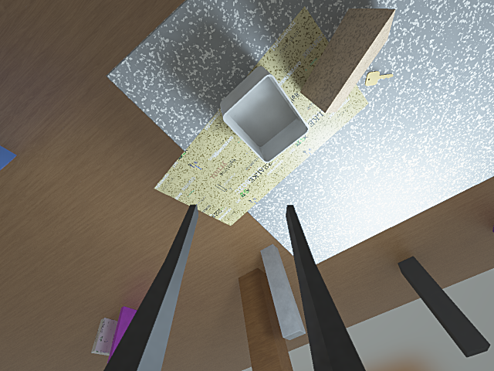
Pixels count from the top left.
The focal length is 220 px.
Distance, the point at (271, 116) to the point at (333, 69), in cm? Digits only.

14.5

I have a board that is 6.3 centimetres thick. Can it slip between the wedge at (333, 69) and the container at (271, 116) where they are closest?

no

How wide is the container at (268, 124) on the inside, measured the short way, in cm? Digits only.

10.6

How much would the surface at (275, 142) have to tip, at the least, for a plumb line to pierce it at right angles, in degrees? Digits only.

90

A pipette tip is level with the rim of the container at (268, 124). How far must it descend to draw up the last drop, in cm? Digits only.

6.6

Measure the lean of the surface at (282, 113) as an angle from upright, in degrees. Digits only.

90

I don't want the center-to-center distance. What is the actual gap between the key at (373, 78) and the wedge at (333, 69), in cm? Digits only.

0.8

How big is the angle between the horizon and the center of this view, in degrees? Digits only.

51

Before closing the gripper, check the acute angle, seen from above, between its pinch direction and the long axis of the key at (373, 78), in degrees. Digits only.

5

